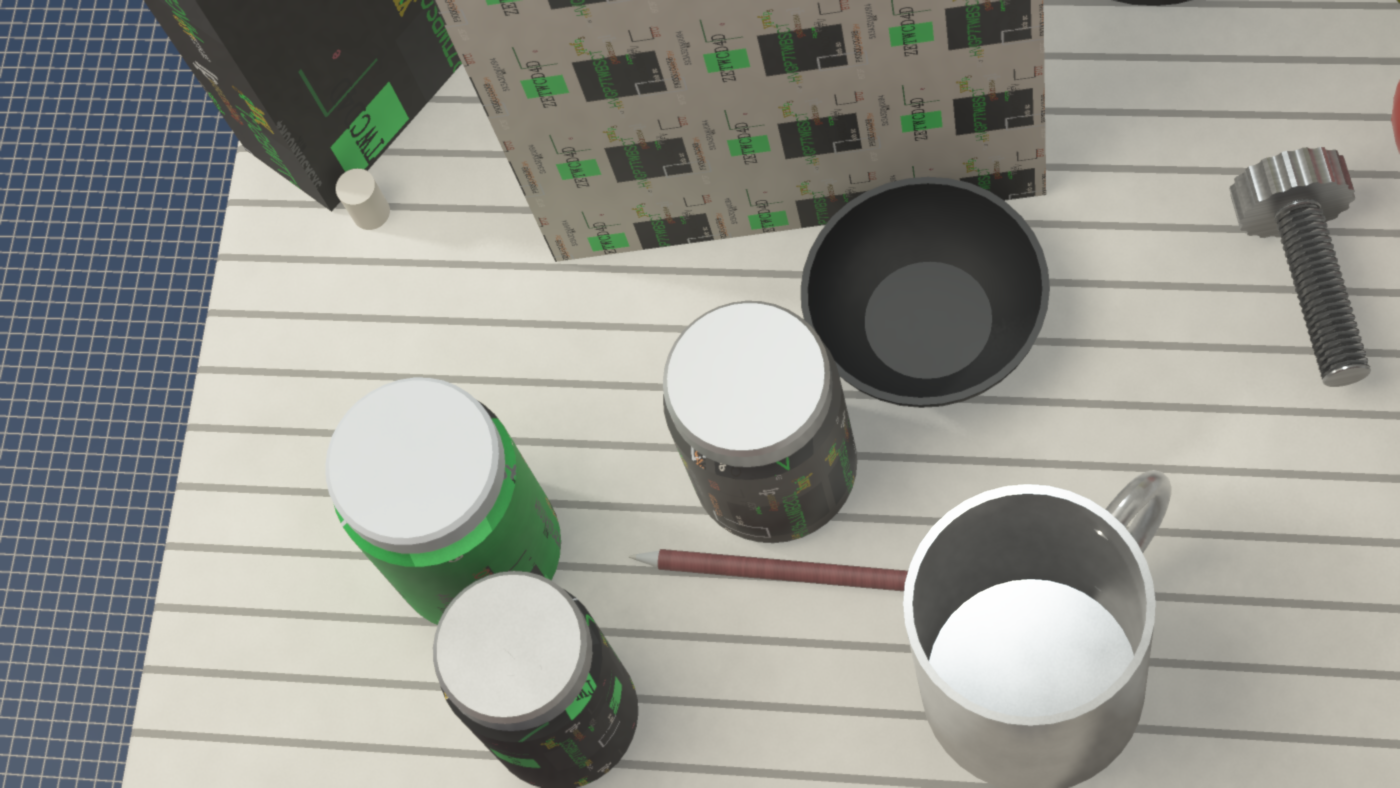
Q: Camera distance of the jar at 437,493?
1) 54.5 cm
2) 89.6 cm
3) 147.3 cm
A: 2
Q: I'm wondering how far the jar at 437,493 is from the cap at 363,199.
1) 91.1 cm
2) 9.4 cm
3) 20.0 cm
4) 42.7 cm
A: 3
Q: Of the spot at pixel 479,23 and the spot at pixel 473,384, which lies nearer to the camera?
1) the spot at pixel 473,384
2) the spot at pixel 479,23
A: 2
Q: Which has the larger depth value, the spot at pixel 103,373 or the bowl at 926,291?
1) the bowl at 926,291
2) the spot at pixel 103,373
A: 2
